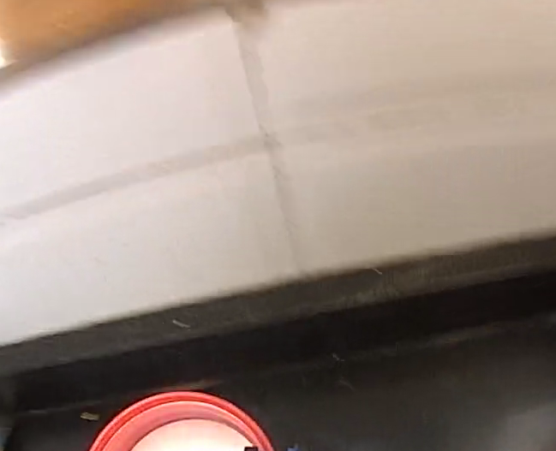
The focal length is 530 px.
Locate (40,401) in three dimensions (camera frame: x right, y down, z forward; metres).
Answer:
(-0.116, 0.081, 0.225)

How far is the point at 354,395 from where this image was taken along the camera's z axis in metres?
0.203

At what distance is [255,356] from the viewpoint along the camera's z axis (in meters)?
0.220

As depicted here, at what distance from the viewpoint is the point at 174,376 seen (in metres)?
0.223

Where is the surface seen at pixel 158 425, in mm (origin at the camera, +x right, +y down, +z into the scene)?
(-32, 53, 130)

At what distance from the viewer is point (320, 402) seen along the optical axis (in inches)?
8.01

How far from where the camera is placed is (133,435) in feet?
0.418

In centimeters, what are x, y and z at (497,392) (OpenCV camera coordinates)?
(8.9, 6.4, 19.0)

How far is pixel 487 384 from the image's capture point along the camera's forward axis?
194 mm

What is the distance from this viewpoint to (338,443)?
0.189 m

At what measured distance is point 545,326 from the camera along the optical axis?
0.207 metres

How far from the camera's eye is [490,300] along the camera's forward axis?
0.700 feet
